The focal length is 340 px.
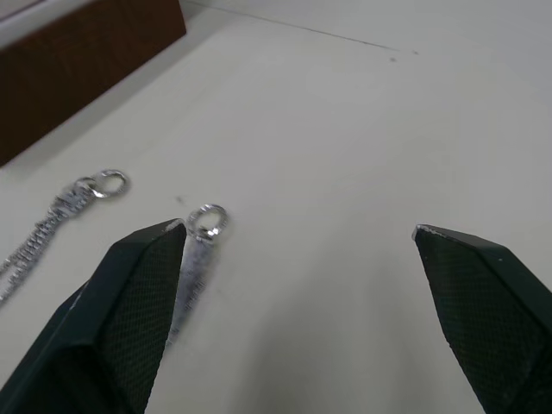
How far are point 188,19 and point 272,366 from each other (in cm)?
28.2

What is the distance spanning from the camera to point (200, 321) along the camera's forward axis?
134mm

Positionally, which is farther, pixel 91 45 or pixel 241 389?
pixel 91 45

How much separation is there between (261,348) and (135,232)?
70 mm

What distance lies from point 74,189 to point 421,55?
235 millimetres

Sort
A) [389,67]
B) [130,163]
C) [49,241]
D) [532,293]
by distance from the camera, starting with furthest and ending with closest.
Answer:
1. [389,67]
2. [130,163]
3. [49,241]
4. [532,293]

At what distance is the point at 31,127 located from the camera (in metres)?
0.20

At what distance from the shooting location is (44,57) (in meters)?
0.19

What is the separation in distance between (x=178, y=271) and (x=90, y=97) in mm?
183

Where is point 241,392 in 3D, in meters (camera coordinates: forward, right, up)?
(0.117, -0.011, -0.065)

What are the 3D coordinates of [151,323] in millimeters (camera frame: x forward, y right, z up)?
(73, -27, -25)

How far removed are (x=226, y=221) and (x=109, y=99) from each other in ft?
0.46

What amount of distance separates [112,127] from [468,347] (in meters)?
0.22

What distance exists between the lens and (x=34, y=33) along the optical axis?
18.3cm

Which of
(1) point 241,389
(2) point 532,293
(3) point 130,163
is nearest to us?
(2) point 532,293

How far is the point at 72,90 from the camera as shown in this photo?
20.9cm

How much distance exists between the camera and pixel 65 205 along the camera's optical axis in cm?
17.1

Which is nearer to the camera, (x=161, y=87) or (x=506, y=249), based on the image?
(x=506, y=249)

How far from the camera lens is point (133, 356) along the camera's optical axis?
0.209 feet

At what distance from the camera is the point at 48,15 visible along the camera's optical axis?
0.19 metres

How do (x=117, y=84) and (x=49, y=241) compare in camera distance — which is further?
(x=117, y=84)

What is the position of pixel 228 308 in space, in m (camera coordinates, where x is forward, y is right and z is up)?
(0.137, -0.019, -0.042)

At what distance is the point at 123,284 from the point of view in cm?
6.2
